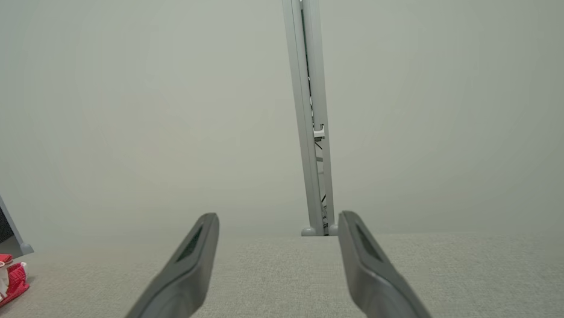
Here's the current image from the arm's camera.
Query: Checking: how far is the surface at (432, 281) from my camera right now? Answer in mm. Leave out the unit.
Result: 330
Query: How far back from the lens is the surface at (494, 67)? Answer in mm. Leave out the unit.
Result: 621
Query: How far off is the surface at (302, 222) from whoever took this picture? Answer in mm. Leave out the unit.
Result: 777
